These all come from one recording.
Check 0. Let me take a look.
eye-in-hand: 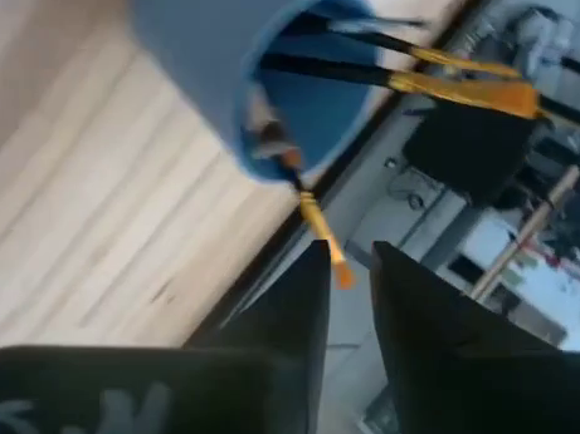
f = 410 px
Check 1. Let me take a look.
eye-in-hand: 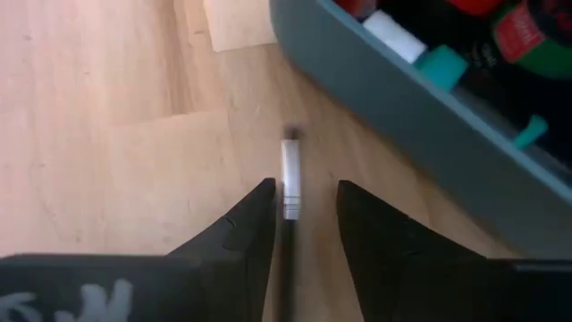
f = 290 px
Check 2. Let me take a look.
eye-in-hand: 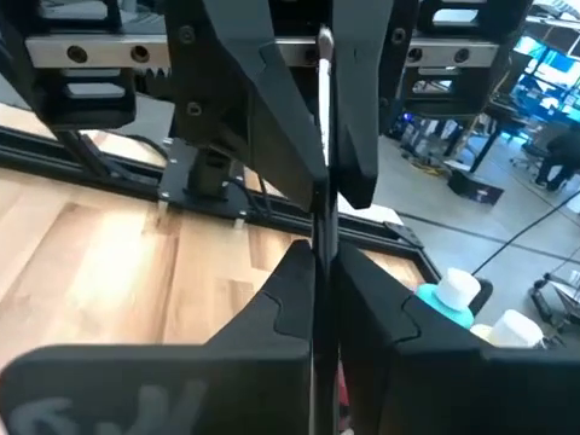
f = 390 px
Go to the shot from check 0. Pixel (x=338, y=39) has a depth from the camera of 171 mm.
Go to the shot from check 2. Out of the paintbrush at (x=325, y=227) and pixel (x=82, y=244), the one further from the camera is pixel (x=82, y=244).
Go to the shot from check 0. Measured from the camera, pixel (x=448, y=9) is 378 mm away.
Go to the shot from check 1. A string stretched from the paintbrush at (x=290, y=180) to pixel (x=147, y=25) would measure 93 mm.
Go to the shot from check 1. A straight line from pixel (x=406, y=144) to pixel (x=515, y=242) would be 51 mm long.
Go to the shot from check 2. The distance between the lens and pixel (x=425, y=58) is 158 mm.
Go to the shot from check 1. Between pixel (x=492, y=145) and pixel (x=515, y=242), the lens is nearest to pixel (x=492, y=145).
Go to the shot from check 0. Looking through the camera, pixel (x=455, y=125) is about 2336 mm away.
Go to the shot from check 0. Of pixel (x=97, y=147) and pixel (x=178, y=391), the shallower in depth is pixel (x=178, y=391).
